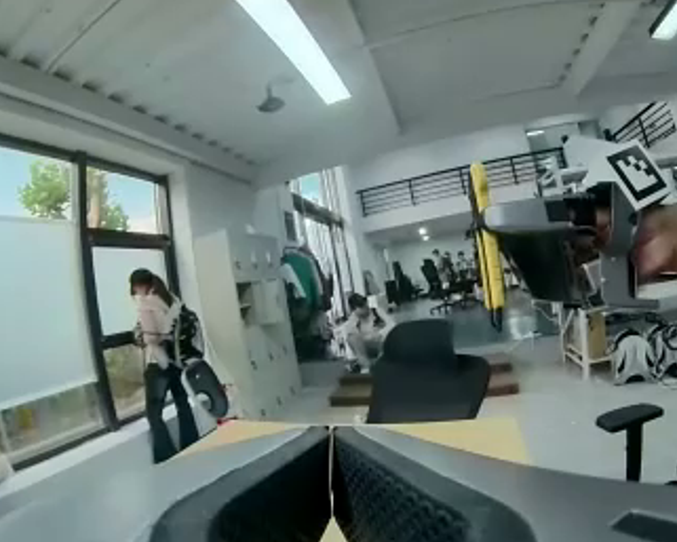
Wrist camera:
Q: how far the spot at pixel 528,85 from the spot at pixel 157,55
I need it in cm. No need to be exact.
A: 346 centimetres
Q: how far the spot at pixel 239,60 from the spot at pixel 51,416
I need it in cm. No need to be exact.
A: 292 centimetres
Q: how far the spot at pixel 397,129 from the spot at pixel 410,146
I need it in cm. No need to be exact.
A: 30 centimetres
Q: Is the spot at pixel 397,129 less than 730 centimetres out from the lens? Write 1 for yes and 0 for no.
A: 1
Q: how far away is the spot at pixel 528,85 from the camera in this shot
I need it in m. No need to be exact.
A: 2.87 metres
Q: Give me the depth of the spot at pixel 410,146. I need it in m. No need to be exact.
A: 3.48 metres
